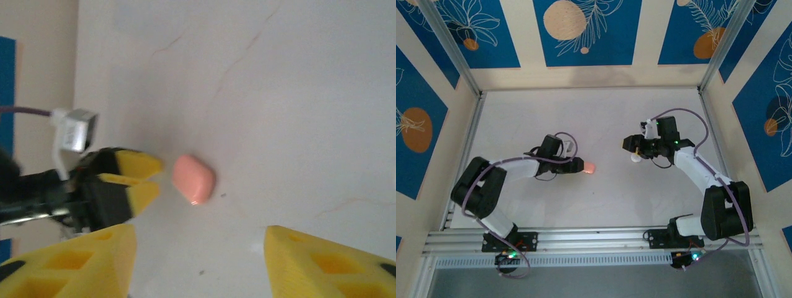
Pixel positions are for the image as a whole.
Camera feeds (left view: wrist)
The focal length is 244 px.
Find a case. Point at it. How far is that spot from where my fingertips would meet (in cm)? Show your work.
Where the fingertips would meet: at (200, 236), depth ≈ 9.4 cm
Case: at (193, 178), depth ≈ 27.0 cm
Forward = object depth − fingertip depth = 27.0 − 9.4 = 17.6 cm
Right of the fingertips ≈ -0.4 cm
Down from the fingertips ≈ -0.1 cm
Distance = √(forward² + right² + down²) = √(17.6² + (-0.4)² + (-0.1)²) = 17.6 cm
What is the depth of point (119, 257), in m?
0.078
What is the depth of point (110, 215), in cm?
25.9
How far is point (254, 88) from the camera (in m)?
0.236
